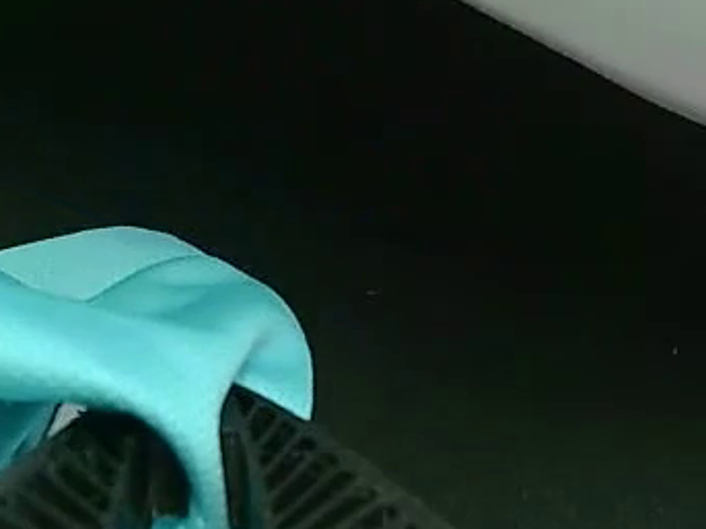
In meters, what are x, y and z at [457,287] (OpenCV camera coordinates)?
(0.027, 0.006, 0.244)

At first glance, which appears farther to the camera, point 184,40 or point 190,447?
point 184,40

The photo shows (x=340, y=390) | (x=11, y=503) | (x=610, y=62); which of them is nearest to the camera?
(x=11, y=503)

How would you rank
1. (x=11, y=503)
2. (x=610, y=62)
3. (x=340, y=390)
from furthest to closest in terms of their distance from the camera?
(x=610, y=62), (x=340, y=390), (x=11, y=503)

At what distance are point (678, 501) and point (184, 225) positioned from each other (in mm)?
140

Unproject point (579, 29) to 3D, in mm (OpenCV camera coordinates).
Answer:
(66, -69, 284)

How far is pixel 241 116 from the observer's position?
239 millimetres

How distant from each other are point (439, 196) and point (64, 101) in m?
0.100

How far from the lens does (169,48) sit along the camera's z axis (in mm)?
238

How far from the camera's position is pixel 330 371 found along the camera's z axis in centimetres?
22.5

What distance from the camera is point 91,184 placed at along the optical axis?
0.220 meters

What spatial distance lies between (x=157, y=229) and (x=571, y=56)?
0.458 ft

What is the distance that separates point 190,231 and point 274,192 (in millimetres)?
25

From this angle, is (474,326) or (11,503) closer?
(11,503)

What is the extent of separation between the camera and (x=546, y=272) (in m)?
0.254

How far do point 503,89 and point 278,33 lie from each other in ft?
0.215

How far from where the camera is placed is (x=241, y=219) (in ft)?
0.753

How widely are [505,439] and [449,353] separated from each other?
2.4 cm

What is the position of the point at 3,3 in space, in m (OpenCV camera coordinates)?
(-0.088, -0.066, 0.227)

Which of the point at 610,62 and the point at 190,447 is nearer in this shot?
the point at 190,447

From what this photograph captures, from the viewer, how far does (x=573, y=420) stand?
0.243 meters

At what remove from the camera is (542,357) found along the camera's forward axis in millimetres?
245

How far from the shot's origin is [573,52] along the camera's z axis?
11.30 inches
